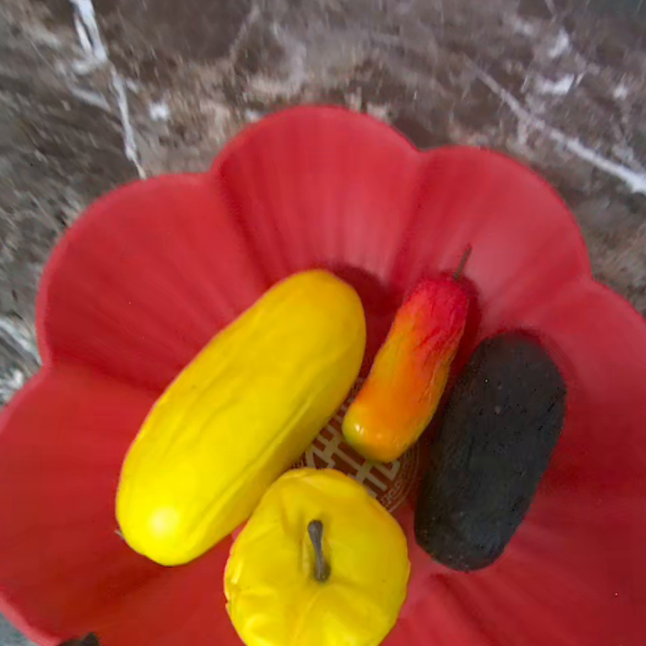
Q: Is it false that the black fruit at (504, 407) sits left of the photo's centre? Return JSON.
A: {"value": "yes"}
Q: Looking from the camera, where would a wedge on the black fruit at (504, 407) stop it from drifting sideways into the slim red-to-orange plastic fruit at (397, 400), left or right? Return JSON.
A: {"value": "left"}
